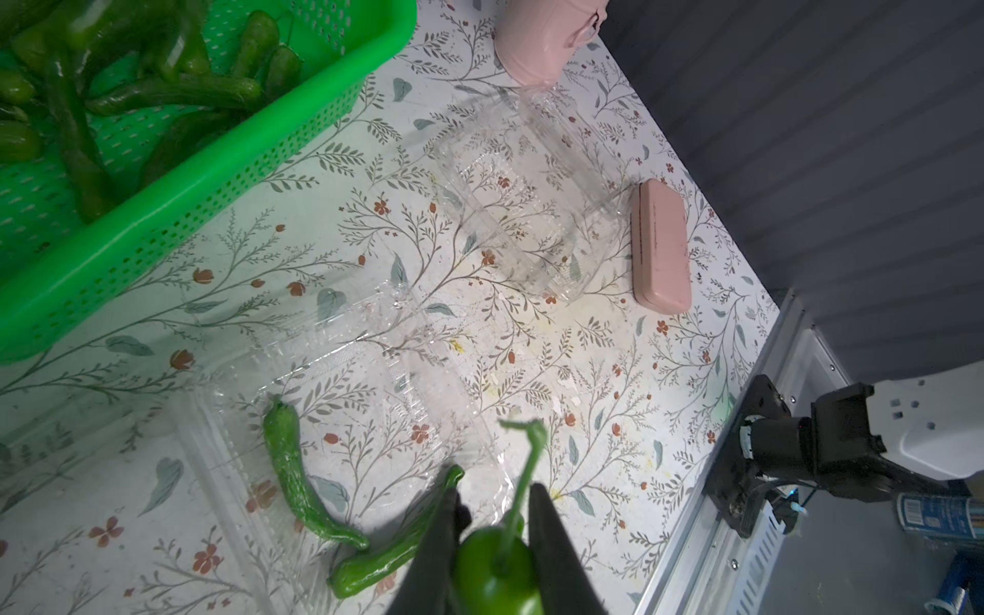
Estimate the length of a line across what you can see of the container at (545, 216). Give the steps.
Actual size ≈ 21.3 cm
Edge pixels: (467, 121), (597, 271)
Apparent size = √((597 - 467)² + (271 - 121)²) = 198 px
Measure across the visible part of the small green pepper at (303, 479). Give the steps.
Actual size ≈ 8.7 cm
Edge pixels: (266, 413), (339, 541)
Apparent size = √((339 - 266)² + (541 - 413)²) = 147 px
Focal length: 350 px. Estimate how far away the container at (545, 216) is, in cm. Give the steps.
Distance from the camera = focal length · actual size / apparent size = 350 · 21.3 / 198 = 37.7 cm
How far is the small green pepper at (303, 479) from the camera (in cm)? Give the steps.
Distance from the camera = focal length · actual size / apparent size = 350 · 8.7 / 147 = 20.7 cm
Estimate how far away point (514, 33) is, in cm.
39.7
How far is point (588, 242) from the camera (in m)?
0.405
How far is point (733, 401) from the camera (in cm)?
43.8
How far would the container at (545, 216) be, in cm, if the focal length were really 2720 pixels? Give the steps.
Distance from the camera = focal length · actual size / apparent size = 2720 · 21.3 / 198 = 292.6 cm
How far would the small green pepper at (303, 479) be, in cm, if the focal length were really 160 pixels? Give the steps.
Distance from the camera = focal length · actual size / apparent size = 160 · 8.7 / 147 = 9.5 cm
